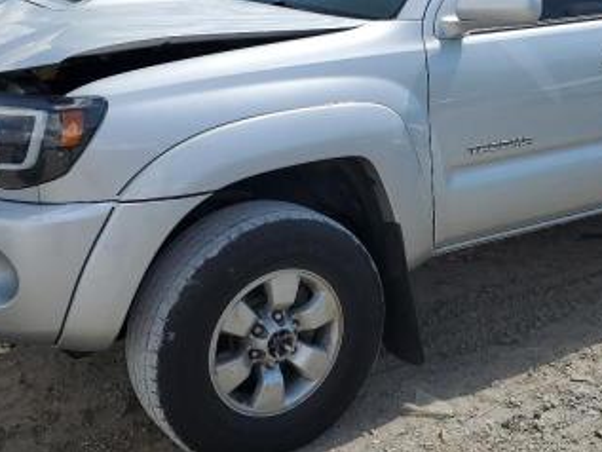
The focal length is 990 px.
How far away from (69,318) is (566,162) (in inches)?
76.3

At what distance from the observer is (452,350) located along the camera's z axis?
13.4ft

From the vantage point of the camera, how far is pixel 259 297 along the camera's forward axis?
3156 mm

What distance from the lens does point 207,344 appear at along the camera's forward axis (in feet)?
9.88

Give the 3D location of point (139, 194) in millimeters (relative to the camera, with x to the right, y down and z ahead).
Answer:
(-454, -92, 2878)

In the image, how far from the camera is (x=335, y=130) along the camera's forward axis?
3.13 metres

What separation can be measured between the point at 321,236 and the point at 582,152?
127 cm

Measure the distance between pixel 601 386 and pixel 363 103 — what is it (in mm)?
1464

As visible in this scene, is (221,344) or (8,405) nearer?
(221,344)

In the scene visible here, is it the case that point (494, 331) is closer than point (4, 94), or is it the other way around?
point (4, 94)

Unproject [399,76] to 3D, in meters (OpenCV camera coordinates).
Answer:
(0.33, -0.50, 3.31)

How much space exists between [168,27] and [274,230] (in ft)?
2.35

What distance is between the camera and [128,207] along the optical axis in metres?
2.87

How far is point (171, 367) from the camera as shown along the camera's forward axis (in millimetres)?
2968

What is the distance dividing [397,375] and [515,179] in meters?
0.90

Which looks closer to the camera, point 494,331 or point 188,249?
point 188,249

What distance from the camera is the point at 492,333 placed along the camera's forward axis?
4.21 m

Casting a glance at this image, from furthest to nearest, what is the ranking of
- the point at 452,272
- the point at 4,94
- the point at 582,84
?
the point at 452,272 > the point at 582,84 > the point at 4,94

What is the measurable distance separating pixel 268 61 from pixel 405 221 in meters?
0.74

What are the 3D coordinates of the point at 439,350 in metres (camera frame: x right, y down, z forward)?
(0.57, 0.51, 4.08)

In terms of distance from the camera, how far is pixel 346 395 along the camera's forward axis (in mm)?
3358

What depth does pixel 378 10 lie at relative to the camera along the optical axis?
3.50 meters

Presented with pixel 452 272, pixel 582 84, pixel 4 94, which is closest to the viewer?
pixel 4 94
